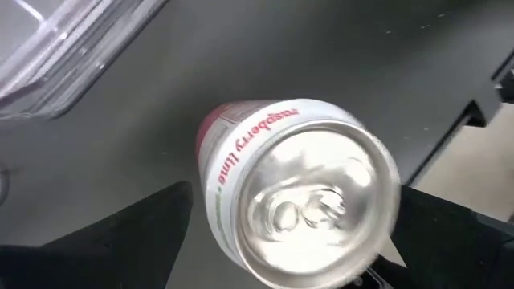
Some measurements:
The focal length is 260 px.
Operator: You're looking through the wrist camera. How would you move to aim straight at the can?
Robot: Shift 0 in to the right and 1 in up.
Operator: How far off is the can from whoever took this picture?
Robot: Its depth is about 3 in.
